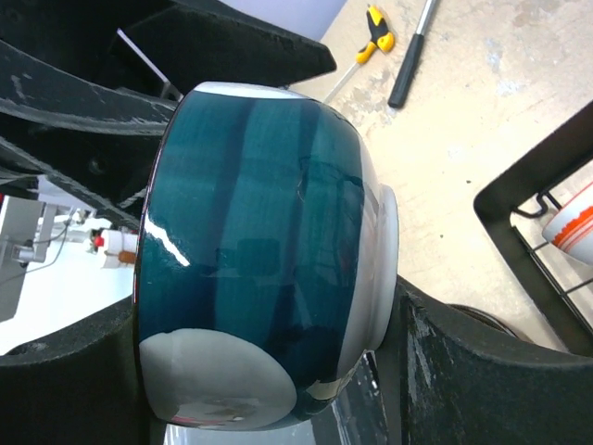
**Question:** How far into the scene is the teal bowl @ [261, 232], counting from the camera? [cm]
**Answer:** Around 8.8 cm.

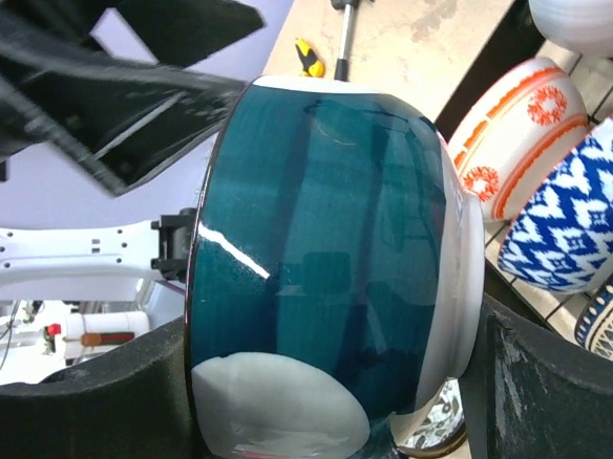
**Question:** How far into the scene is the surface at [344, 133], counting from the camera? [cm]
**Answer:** Around 9.7 cm.

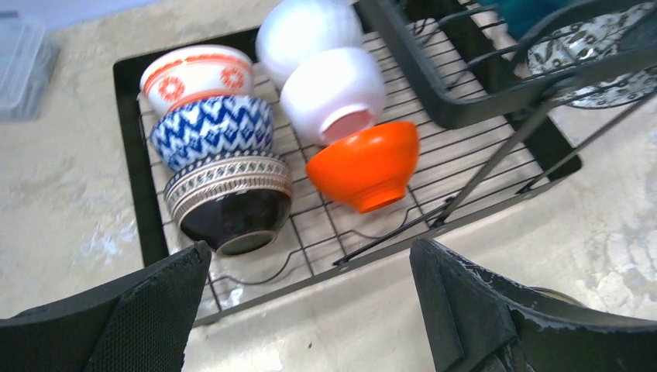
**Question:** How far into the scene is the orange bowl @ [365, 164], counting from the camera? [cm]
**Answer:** Around 27.0 cm.

